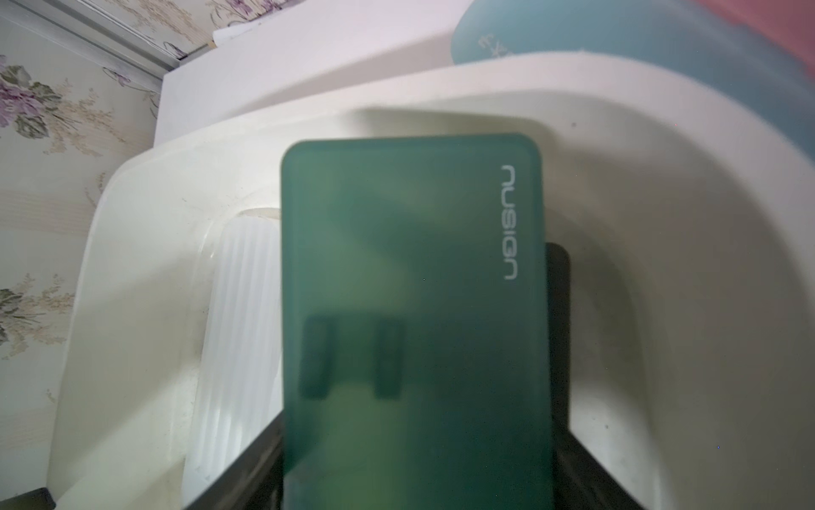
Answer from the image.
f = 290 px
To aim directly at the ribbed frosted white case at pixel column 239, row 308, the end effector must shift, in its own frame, down.
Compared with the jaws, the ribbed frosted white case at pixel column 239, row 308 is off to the left.
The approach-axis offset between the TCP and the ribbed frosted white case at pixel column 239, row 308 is 128 millimetres.
